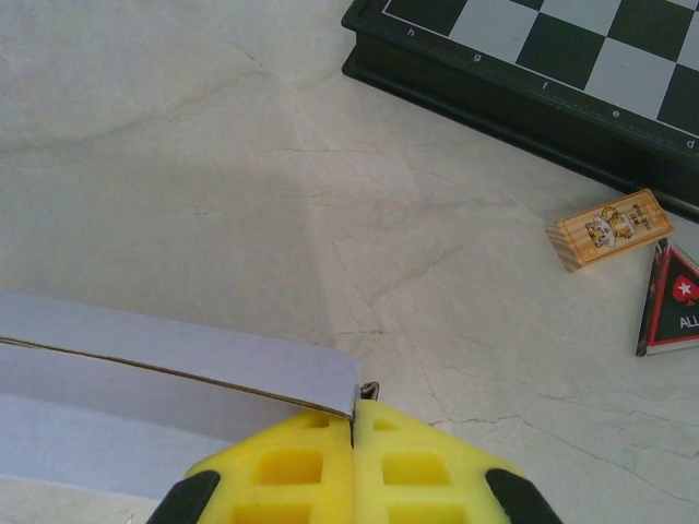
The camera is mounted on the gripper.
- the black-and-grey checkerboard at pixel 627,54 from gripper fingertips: 25.9 cm
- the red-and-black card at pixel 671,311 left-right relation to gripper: right
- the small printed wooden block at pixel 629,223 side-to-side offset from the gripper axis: 15.6 cm to the right
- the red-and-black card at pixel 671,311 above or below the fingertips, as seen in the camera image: above
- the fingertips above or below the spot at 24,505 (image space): above
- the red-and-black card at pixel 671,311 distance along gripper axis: 12.8 cm
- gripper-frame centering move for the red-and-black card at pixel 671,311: 17.5 cm to the right / 5.2 cm down
